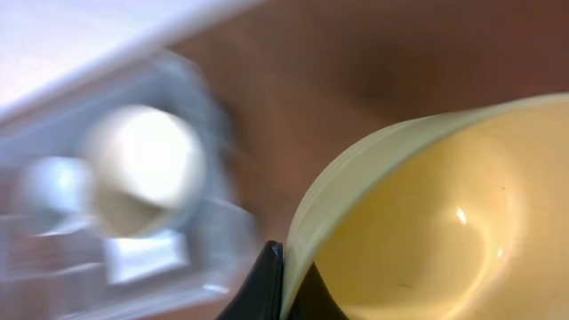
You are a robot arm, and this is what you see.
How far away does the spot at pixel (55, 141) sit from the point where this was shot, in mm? 421
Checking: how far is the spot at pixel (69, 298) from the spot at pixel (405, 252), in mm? 544
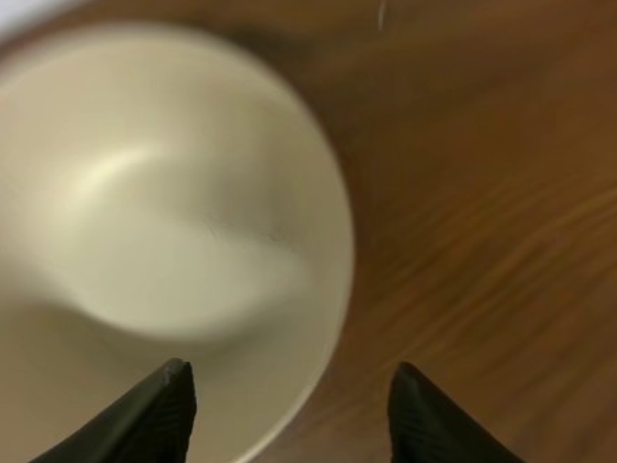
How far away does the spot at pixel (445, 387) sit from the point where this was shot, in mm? 203
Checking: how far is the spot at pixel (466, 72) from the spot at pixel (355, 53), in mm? 57
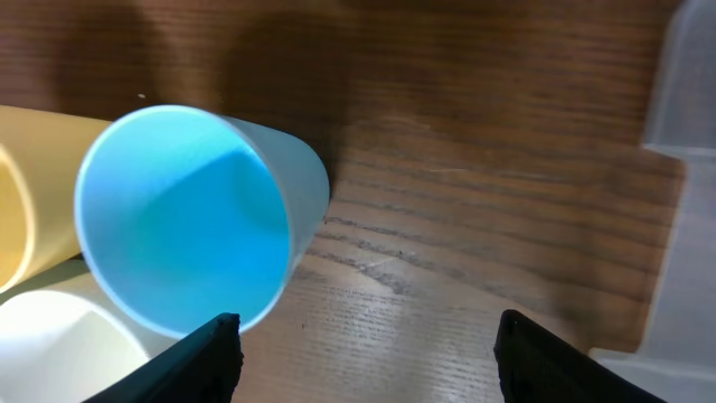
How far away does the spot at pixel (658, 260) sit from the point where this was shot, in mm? 175
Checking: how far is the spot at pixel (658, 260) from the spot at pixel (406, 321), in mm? 129
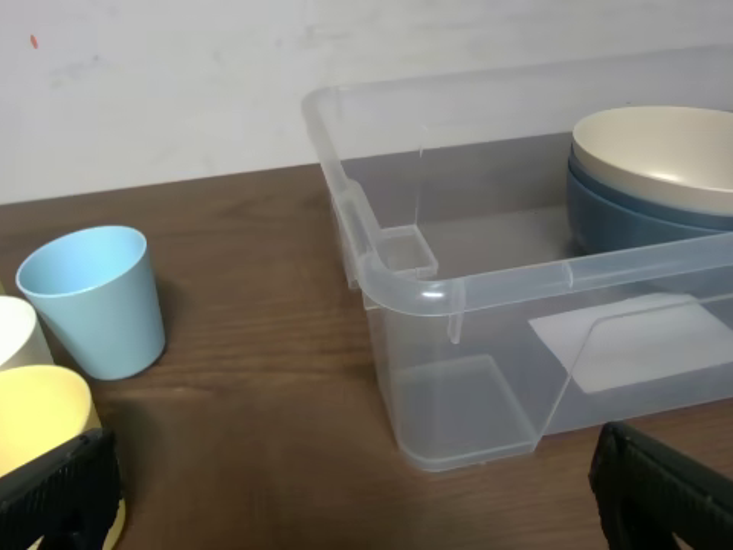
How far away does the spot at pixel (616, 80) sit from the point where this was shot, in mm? 429
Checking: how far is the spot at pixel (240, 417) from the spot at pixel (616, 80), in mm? 406
